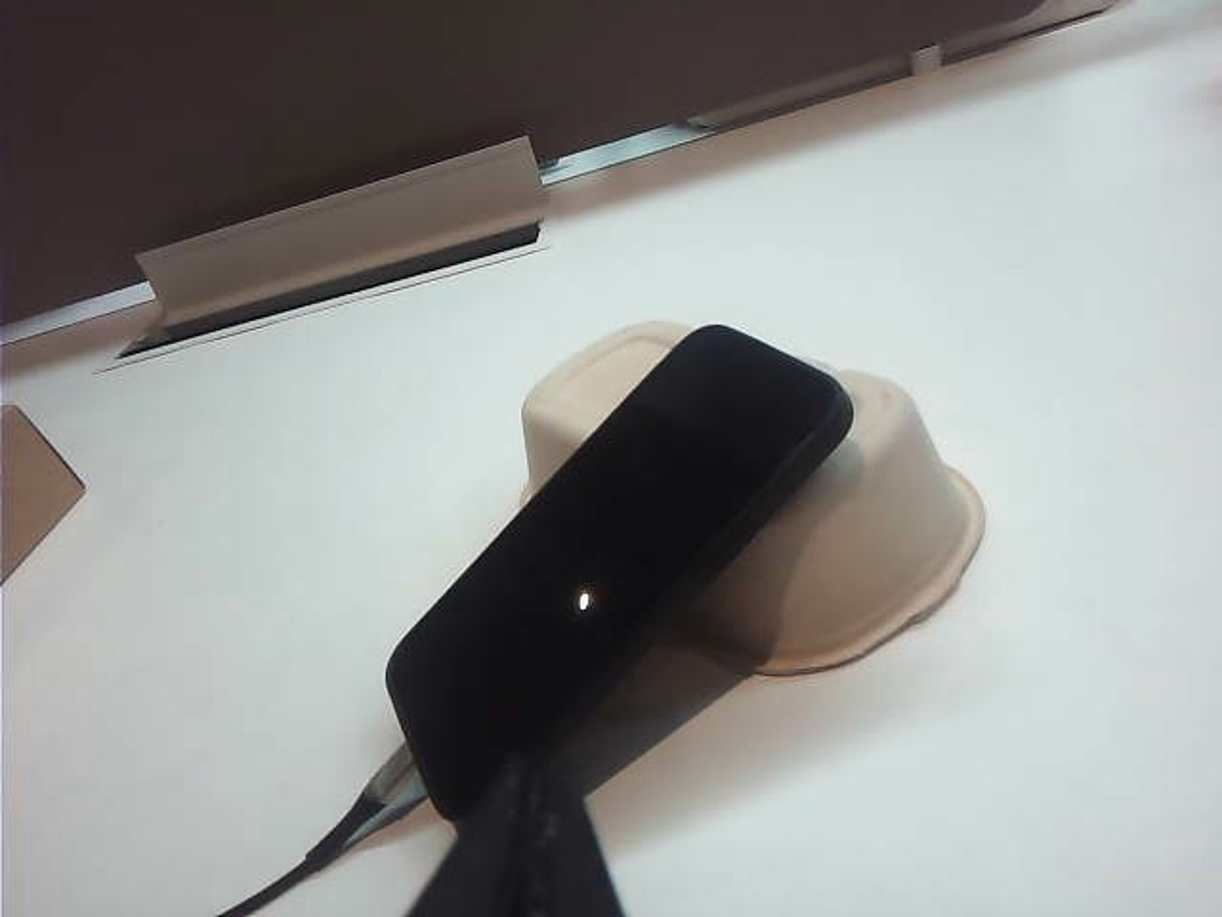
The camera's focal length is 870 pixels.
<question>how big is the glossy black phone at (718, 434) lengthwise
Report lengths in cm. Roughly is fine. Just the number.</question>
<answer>16</answer>
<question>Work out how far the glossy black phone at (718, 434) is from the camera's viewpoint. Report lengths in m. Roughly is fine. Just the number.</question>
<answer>0.26</answer>
